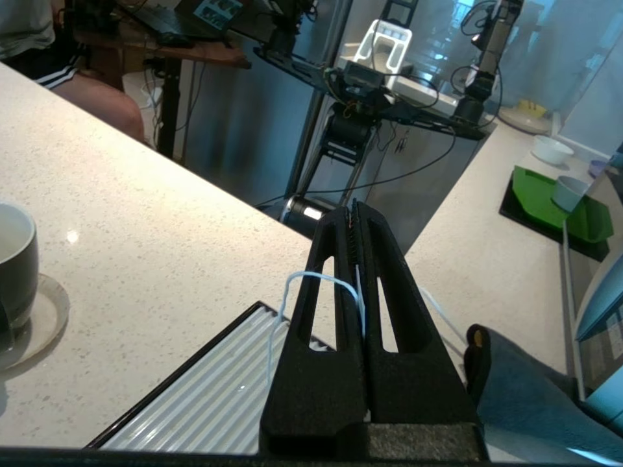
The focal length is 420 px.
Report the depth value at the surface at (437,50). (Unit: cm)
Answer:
176.2 centimetres.
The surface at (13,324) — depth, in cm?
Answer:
32.3 centimetres.
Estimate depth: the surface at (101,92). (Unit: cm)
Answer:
120.5 centimetres.
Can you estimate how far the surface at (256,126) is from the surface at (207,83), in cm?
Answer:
28.8 centimetres.
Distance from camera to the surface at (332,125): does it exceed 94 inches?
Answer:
No.
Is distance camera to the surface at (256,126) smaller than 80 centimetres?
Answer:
No.
